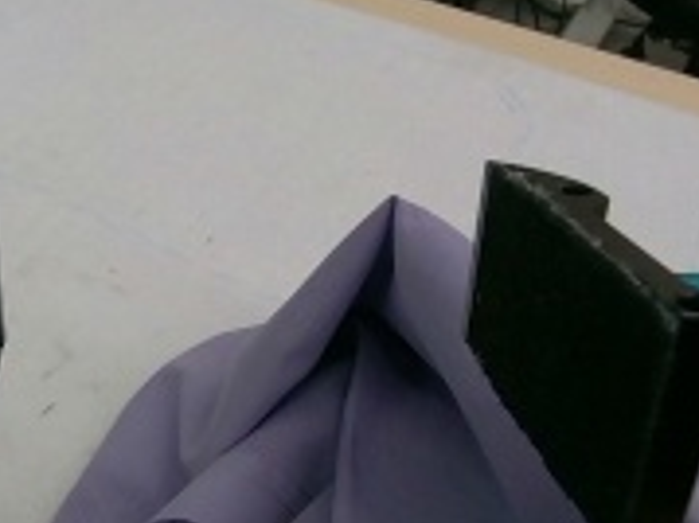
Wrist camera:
1. When you look at this picture and think about how far things are from the camera, which would you say is nearer, the surface at [287, 376] or the surface at [72, 392]?
the surface at [287, 376]
2. Give the depth of the surface at [306, 56] relative to the camera. In centimetres, please.
39.8 centimetres
3. Depth estimate for the purple cloth at [376, 509], please. In centimetres, please.
18.6 centimetres
